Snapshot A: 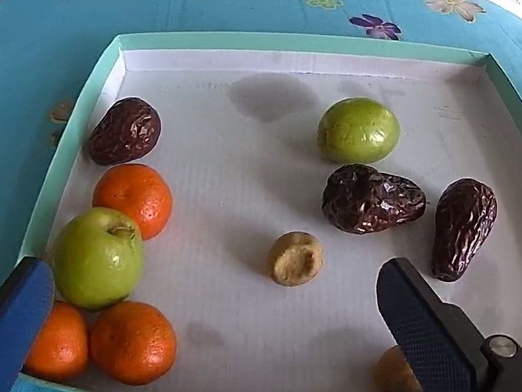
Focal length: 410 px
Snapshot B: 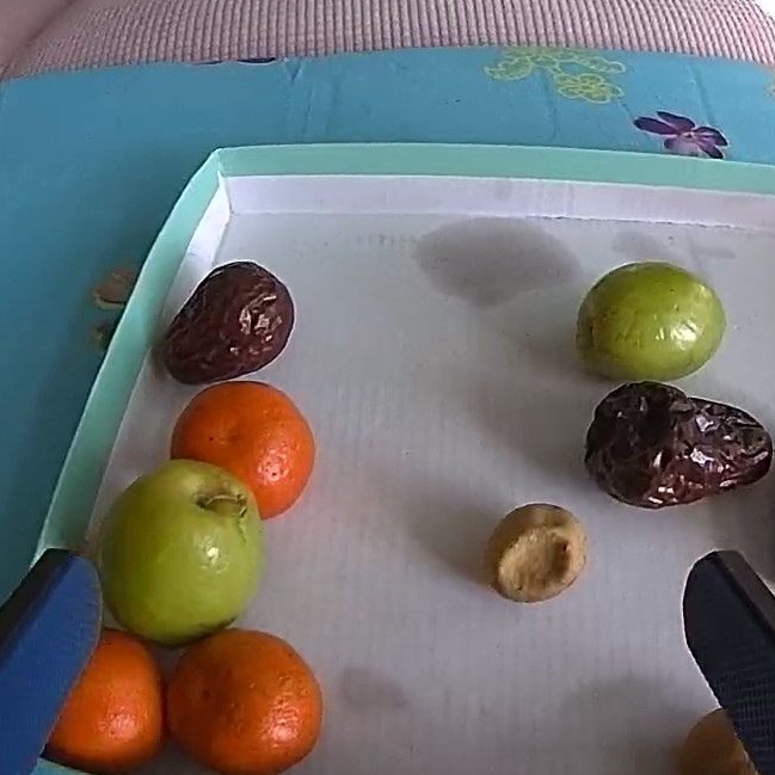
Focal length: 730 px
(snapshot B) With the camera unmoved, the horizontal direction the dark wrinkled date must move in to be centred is right.
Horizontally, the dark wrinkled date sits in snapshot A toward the left.
